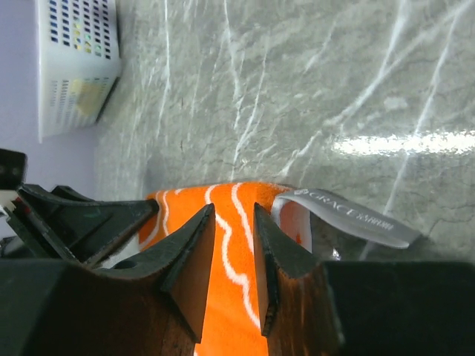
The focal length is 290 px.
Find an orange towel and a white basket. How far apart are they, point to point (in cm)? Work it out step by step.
Orange towel: at (231, 328), depth ~ 19.1 cm
White basket: at (78, 44), depth ~ 39.0 cm
Offset across the image ~ 35.2 cm
Depth offset = 39.0 - 19.1 = 19.9 cm
Distance = sqrt(offset across the image**2 + depth offset**2) = sqrt(35.2**2 + 19.9**2) = 40.4 cm
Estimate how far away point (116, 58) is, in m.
0.43
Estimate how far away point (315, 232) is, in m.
0.14
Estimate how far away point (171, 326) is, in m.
0.07
